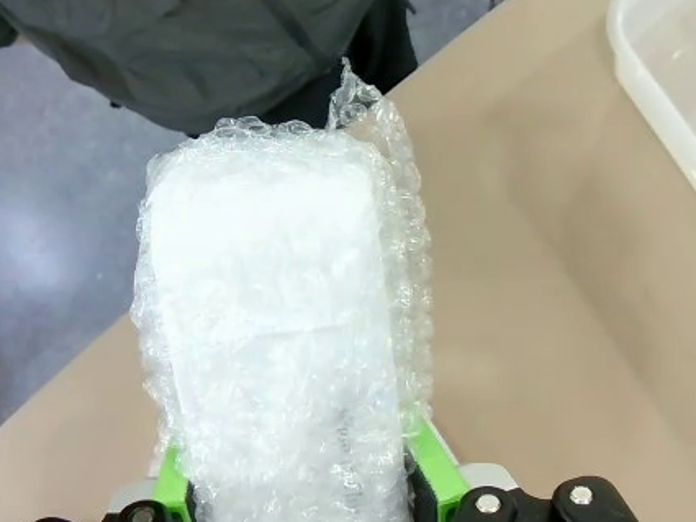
* **estimated 3D distance, the spot at pixel (534, 324) to the spot at pixel (546, 401):** 6.3 cm
* **range to the spot at pixel (546, 401):** 45.0 cm
* **spatial distance the spot at pixel (67, 256) to the spot at pixel (438, 121):** 147.1 cm
